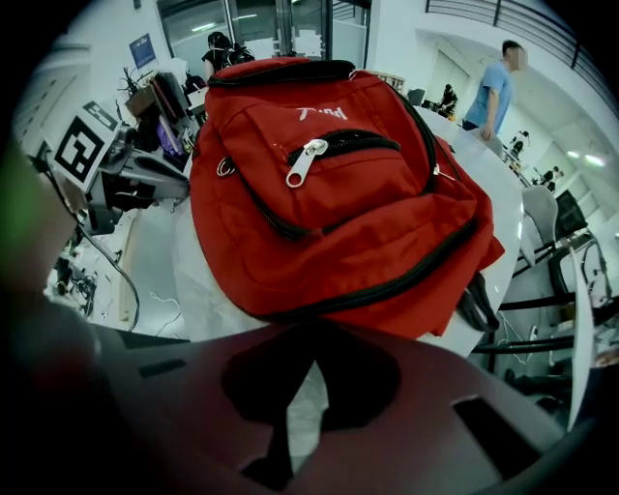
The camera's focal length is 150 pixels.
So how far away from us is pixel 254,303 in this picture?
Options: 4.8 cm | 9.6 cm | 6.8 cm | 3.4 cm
9.6 cm
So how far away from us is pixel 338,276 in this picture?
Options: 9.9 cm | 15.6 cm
9.9 cm
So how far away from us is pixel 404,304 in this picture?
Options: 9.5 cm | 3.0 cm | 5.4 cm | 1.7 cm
9.5 cm
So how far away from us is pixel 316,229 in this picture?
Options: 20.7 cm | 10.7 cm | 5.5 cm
10.7 cm
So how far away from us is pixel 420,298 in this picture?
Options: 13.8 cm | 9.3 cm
9.3 cm
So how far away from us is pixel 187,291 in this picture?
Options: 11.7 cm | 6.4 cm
11.7 cm
